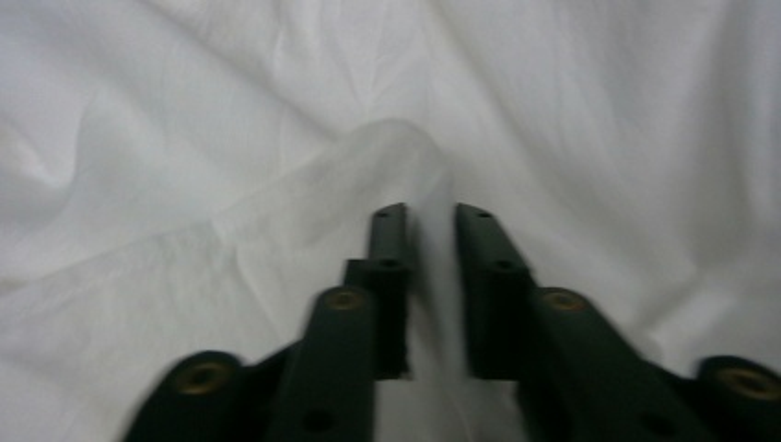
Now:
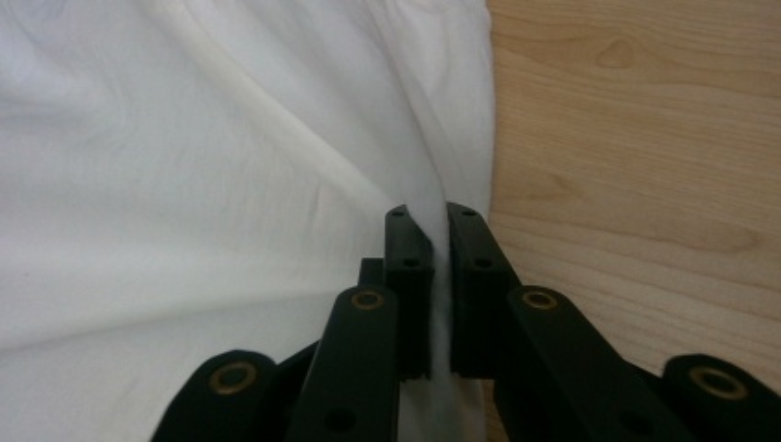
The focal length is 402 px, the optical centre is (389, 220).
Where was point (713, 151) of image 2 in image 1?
out of view
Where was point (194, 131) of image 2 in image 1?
out of view
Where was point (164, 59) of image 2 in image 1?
out of view
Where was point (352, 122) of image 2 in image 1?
out of view
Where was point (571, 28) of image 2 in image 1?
out of view
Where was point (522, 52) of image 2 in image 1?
out of view
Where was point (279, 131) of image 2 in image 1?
out of view
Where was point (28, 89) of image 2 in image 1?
out of view
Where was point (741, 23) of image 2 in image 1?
out of view
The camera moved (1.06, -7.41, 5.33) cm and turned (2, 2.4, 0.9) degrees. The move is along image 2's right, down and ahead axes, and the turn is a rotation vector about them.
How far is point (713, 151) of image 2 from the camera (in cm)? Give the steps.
In image 1: out of view, so can't triangulate
Estimated depth: about 11.9 cm
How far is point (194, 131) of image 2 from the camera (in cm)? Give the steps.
In image 1: out of view, so can't triangulate
Estimated depth: about 13.9 cm
